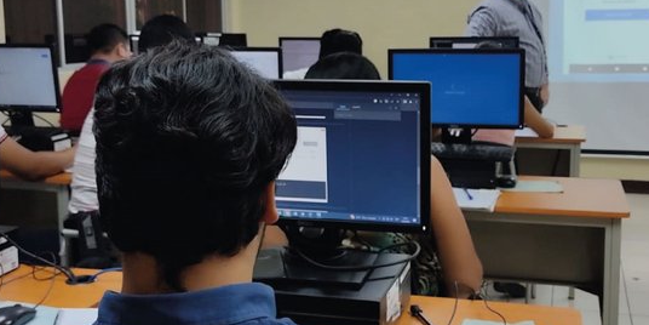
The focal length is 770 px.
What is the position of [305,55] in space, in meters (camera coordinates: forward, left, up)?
(5.73, 0.14, 0.80)

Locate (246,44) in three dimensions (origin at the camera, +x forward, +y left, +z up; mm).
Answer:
(6277, 636, 963)

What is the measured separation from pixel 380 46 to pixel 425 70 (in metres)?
3.52

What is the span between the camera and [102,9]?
5578mm

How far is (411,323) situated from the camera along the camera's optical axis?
1720 mm

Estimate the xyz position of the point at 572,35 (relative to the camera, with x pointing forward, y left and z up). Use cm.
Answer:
(600, -194, 99)

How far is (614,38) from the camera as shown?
591 cm

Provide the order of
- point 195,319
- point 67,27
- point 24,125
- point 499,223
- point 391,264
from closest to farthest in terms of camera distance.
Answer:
1. point 195,319
2. point 391,264
3. point 499,223
4. point 24,125
5. point 67,27

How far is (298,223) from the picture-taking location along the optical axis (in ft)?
5.90

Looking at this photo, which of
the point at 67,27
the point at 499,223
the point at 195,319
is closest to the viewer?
the point at 195,319

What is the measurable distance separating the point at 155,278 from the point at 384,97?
0.98 m

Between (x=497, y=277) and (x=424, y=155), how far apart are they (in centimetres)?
134

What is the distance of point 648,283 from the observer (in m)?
4.05

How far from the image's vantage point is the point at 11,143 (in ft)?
10.5

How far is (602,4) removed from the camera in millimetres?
5896

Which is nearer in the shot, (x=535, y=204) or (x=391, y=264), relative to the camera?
(x=391, y=264)

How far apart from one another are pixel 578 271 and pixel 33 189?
7.79 ft

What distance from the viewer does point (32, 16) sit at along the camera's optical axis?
4.89 meters

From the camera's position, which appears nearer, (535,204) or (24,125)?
(535,204)

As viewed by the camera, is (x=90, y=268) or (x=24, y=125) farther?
(x=24, y=125)

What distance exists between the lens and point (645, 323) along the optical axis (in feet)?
11.6

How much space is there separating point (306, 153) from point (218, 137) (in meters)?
0.99

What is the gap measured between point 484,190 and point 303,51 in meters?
3.13
